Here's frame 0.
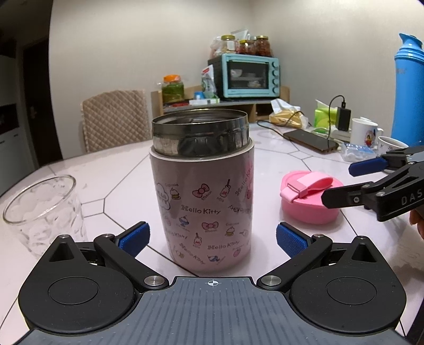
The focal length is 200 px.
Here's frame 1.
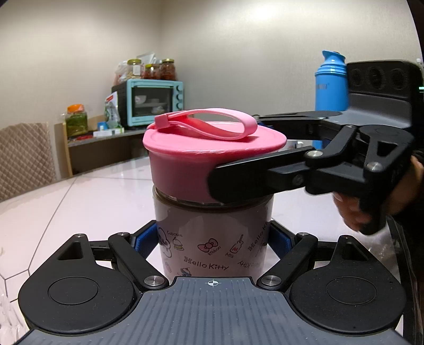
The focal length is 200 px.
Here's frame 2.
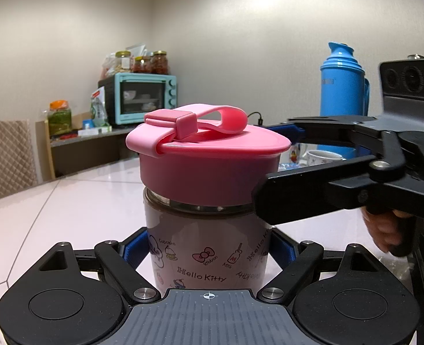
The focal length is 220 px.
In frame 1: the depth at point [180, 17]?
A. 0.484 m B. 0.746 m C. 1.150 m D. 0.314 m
C.

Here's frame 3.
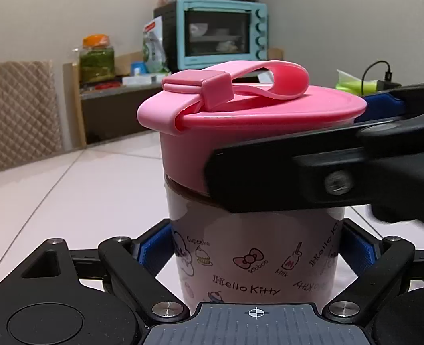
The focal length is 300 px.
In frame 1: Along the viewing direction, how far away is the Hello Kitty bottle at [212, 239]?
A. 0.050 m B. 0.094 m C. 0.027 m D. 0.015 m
B.

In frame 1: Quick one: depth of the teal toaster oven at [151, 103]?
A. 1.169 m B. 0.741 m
A.

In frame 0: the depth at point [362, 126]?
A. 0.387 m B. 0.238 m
A.

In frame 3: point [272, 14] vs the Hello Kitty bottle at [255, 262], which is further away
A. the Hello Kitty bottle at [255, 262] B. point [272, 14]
B.

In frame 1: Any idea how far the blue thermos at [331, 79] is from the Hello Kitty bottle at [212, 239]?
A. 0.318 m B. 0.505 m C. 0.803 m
B.

